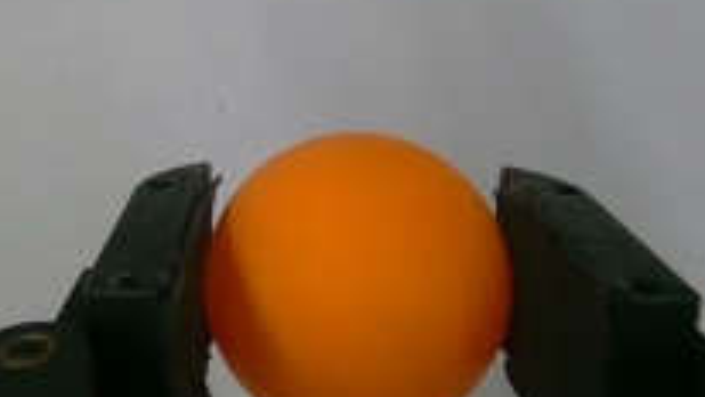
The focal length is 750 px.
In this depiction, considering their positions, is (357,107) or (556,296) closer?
(556,296)

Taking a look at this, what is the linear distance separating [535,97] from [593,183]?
0.108 feet

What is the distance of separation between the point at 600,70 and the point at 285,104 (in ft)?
0.348

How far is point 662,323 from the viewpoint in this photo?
0.072 metres

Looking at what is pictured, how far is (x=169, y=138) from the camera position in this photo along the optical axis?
0.228 meters

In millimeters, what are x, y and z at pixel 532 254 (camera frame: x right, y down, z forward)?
(20, 6, 88)

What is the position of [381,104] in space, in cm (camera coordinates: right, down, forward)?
(0.9, -3.1, 24.2)

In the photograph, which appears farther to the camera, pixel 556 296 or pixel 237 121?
pixel 237 121

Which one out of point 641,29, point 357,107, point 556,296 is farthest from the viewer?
point 641,29

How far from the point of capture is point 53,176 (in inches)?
8.73

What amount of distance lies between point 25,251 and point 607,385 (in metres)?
0.186

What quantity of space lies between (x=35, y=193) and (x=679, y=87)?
21.2 centimetres

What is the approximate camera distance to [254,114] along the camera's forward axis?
0.235 meters

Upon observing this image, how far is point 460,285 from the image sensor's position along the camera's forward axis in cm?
8.4

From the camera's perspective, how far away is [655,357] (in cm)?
7.4

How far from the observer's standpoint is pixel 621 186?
0.803 ft

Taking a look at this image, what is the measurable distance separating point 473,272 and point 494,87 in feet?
0.563

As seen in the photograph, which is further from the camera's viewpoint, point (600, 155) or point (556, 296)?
point (600, 155)

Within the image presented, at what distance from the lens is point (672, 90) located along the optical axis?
10.11 inches

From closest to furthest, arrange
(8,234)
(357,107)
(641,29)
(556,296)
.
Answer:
(556,296), (8,234), (357,107), (641,29)

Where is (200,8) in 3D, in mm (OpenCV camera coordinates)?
(-51, -63, 242)

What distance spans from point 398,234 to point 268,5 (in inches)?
7.24

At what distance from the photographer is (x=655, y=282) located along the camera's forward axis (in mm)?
74
